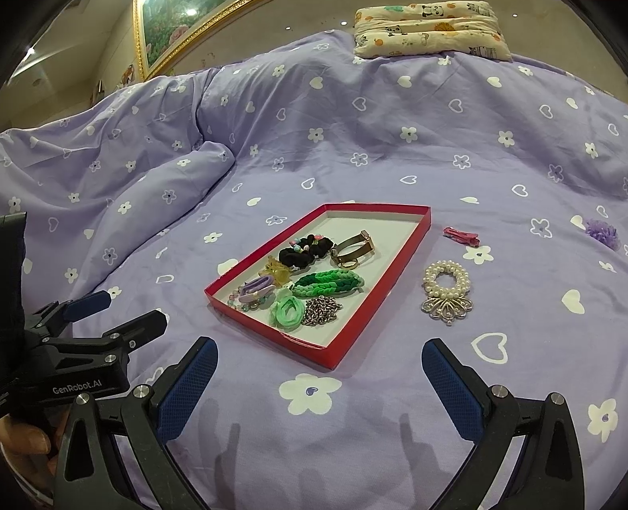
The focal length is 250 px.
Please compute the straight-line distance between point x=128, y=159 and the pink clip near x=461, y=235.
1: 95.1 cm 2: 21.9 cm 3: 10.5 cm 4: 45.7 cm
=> 1
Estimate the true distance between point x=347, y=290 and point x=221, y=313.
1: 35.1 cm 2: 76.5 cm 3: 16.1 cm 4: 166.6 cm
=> 3
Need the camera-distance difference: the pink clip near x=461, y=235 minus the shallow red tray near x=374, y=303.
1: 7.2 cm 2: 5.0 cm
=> 1
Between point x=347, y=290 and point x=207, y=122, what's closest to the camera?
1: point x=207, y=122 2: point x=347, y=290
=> 2
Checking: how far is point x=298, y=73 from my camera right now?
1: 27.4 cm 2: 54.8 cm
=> 2
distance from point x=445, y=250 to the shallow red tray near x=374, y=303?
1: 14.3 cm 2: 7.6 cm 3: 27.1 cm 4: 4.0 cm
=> 1
